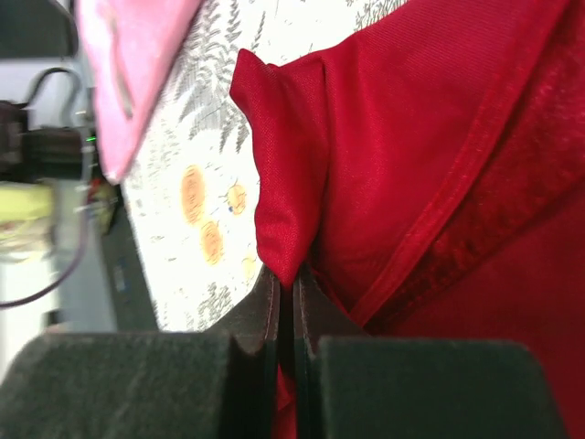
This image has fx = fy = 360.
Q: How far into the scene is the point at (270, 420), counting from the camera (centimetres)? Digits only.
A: 6.7
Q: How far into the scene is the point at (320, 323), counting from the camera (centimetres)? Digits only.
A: 8.3
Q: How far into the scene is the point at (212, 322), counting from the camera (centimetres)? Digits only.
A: 22.4
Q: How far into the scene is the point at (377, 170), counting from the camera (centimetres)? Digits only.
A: 12.0
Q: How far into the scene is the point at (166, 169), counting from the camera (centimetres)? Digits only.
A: 27.6
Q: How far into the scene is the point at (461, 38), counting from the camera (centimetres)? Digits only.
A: 10.0
